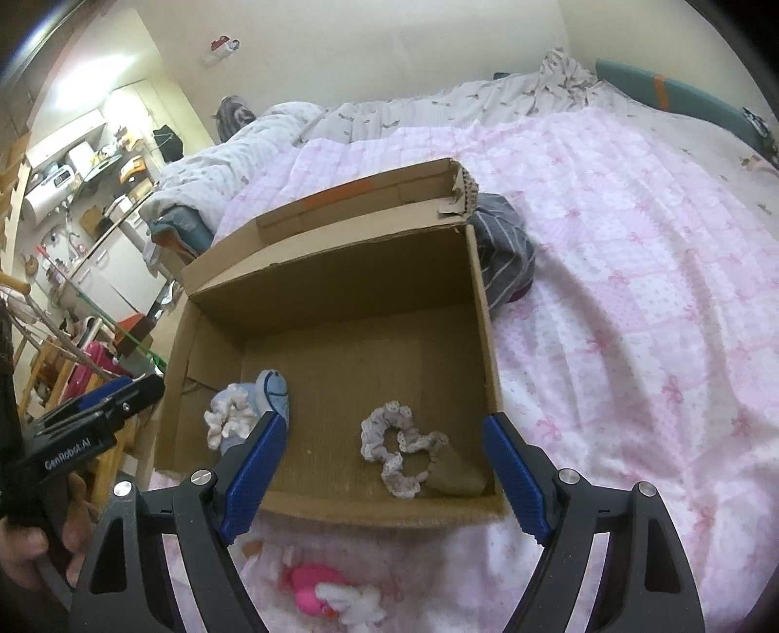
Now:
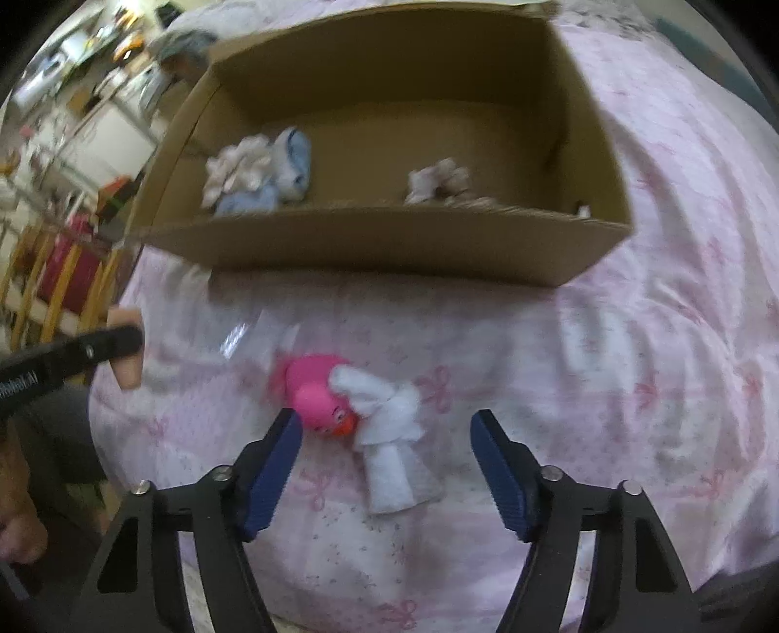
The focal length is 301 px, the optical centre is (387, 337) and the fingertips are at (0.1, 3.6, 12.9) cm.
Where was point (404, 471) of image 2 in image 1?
out of view
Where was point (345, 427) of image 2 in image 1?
[330, 614]
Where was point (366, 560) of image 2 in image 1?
out of view
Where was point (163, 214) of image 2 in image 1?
[179, 454]
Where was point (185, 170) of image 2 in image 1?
[188, 408]
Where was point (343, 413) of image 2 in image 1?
[327, 608]
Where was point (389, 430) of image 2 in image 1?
[358, 616]
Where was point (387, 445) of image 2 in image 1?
[360, 623]
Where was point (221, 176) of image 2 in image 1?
[218, 427]
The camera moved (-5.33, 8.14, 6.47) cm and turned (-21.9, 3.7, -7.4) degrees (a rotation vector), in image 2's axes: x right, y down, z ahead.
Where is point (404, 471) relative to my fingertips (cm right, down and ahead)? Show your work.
In image 1: out of view, so can't triangulate
Depth ≈ 13.5 cm
Right of the camera ≈ 0.8 cm
Down from the camera ≈ 6.5 cm
From the fingertips = (right, down, depth) - fingertips = (0.8, 6.5, 13.5) - (0.1, 3.6, 12.9) = (0.7, 2.9, 0.6) cm
Between the fingers? no
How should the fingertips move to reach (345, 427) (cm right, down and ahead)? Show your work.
In image 1: (330, 614)
Lens distortion: too large to triangulate
Depth ≈ 13.8 cm
Right of the camera ≈ -2.0 cm
Down from the camera ≈ 4.3 cm
From the fingertips = (right, down, depth) - fingertips = (-2.0, 4.3, 13.8) - (0.1, 3.6, 12.9) = (-2.1, 0.7, 0.9) cm
Between the fingers? maybe
